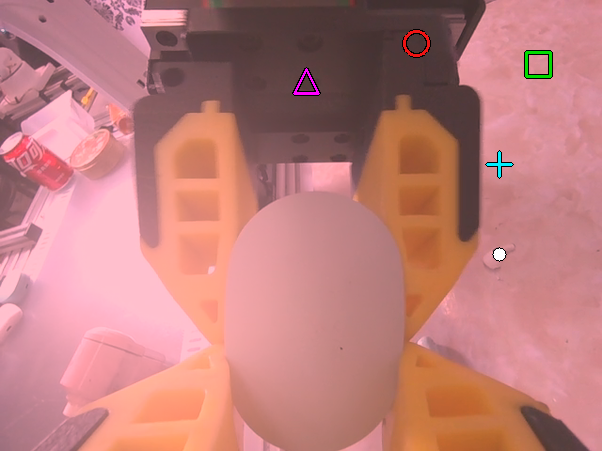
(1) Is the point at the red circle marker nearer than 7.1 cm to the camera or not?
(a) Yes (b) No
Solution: (b)
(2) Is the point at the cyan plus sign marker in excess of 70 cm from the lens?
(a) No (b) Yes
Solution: (a)
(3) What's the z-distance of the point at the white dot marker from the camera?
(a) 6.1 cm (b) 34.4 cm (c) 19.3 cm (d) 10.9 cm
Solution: (b)
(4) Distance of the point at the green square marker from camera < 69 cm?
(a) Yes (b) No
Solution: (a)
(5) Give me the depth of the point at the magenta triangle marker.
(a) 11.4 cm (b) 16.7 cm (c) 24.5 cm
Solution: (a)
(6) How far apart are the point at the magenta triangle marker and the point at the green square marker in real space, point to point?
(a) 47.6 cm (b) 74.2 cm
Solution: (a)
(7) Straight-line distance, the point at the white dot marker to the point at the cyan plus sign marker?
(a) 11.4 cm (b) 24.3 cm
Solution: (a)
